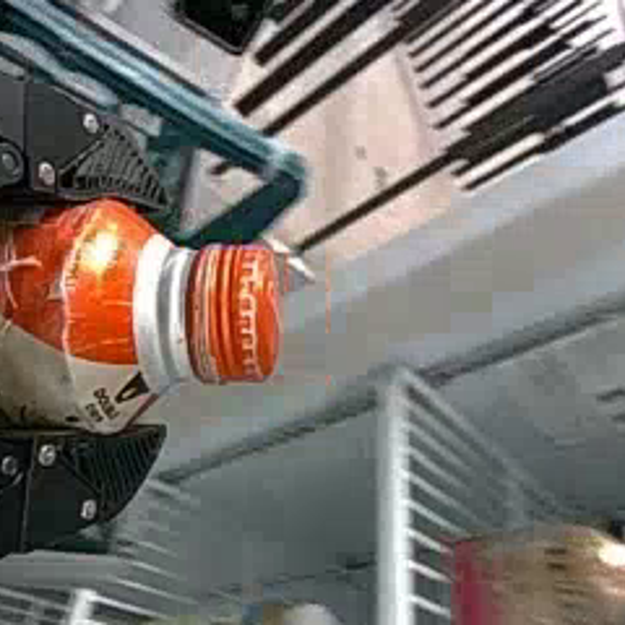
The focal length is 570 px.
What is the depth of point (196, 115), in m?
0.210
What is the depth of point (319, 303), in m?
0.351
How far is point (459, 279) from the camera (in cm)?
32.1
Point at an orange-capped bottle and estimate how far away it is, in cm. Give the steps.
Position in the image: (50, 316)
Edges: (76, 207), (76, 425)
Size in the image = 425 − 207 = 218 px
Actual size ≈ 5.6 cm
Depth = focal length × actual size / size in the image = 570 × 5.6 / 218 = 14.6 cm
